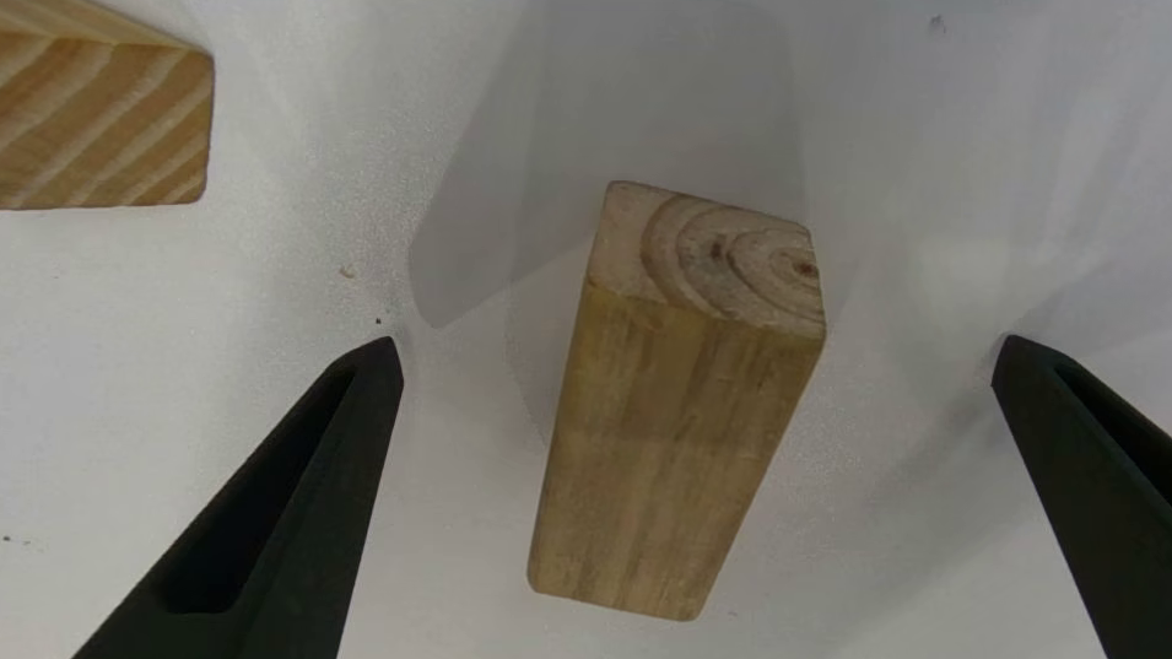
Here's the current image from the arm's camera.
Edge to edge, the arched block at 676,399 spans 2.9 centimeters.
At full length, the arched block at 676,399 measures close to 6.5 centimeters.
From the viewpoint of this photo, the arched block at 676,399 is 10.0 centimeters away.
